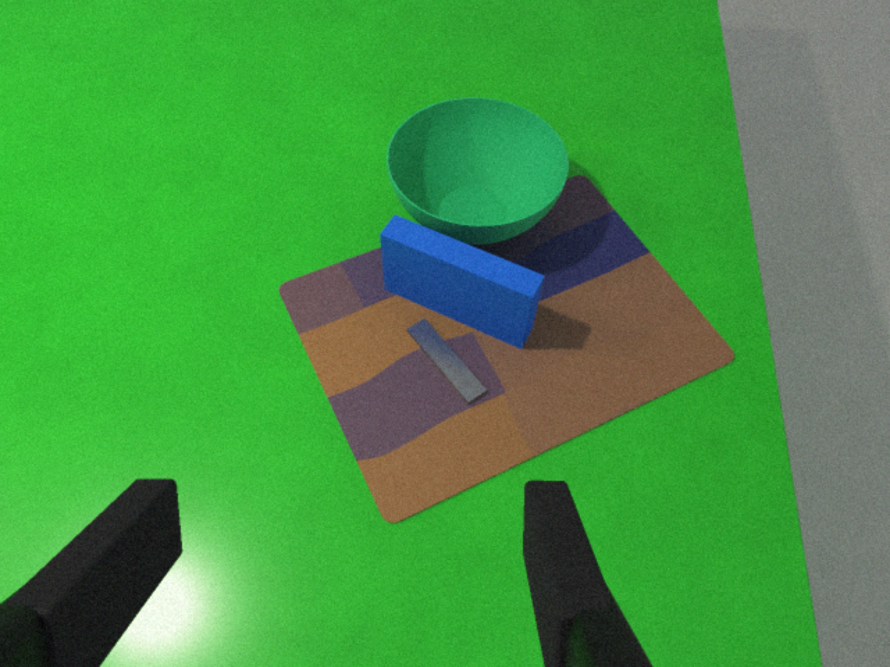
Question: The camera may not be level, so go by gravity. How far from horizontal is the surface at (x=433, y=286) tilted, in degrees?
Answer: 90°

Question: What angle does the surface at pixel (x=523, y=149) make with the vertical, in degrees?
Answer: 32°

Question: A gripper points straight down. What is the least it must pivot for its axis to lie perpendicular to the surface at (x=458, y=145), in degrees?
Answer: 53°

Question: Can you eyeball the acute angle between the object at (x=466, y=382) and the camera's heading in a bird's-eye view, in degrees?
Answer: 38°

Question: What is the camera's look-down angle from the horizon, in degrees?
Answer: 57°

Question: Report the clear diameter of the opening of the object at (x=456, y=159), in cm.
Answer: 13 cm

